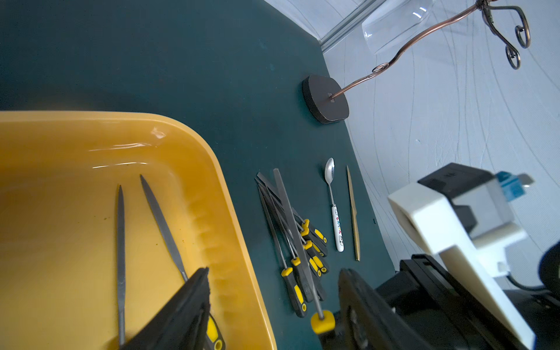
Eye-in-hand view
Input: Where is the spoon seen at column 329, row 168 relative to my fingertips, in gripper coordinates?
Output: Right 11.2 cm, then down 10.0 cm, then forward 31.6 cm.
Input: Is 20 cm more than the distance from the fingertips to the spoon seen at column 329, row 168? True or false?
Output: False.
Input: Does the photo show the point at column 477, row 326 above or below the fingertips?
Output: Below.
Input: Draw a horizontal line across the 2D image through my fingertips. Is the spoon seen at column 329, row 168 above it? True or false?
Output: True.
